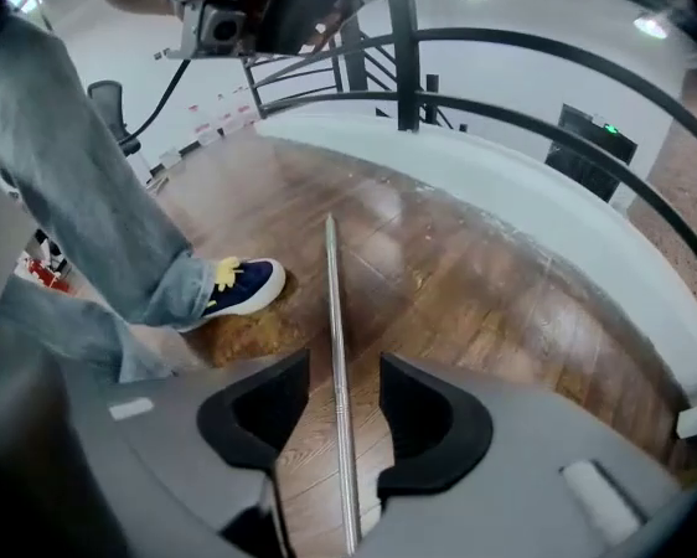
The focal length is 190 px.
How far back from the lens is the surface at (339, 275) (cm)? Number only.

33.6

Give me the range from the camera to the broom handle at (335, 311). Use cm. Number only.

29.3

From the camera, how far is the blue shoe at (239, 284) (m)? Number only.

0.280

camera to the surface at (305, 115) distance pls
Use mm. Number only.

884

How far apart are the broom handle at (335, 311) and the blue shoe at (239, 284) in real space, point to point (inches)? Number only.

6.4

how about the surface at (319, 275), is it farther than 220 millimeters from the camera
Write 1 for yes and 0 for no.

1

